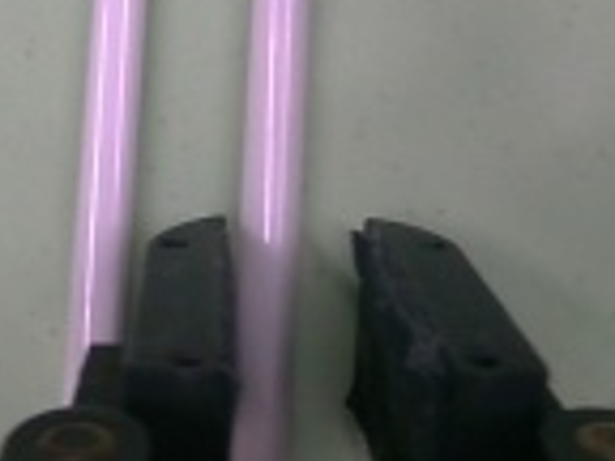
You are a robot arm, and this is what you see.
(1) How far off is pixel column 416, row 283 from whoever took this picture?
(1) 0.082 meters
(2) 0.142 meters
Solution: (1)
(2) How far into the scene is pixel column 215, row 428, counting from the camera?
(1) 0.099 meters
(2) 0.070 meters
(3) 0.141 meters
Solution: (2)
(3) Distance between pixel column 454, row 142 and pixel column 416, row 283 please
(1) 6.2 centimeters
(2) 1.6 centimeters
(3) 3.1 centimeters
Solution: (3)
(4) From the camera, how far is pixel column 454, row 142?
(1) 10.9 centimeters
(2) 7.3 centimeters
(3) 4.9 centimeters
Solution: (1)
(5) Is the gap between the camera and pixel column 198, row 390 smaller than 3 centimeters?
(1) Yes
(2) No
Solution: (2)
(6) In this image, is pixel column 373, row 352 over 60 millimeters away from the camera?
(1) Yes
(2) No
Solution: (1)
